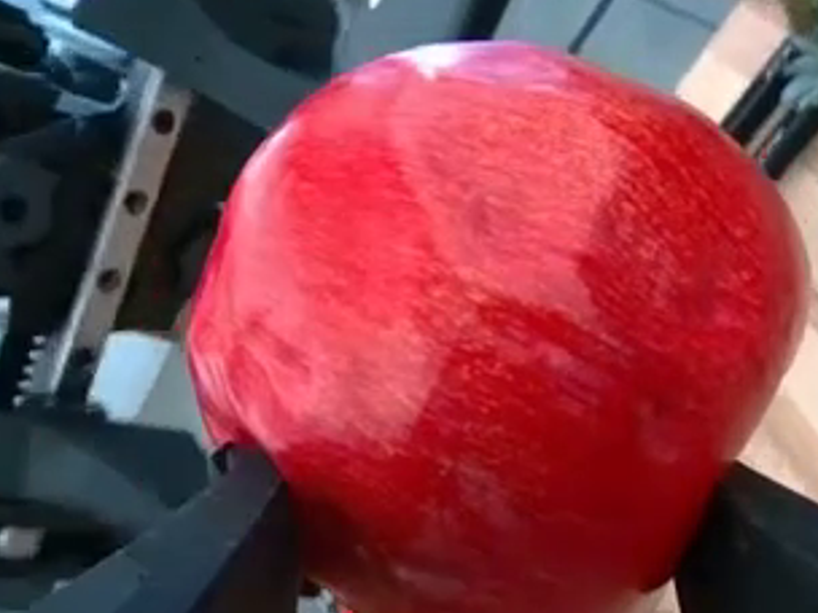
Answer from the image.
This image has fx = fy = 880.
> need width of the dark red apple near x=499, y=318
1. 6 centimeters 2. 4 centimeters
1
> So how far away from us is the dark red apple near x=499, y=318 in this picture?
1. 9 centimeters 2. 4 centimeters
1
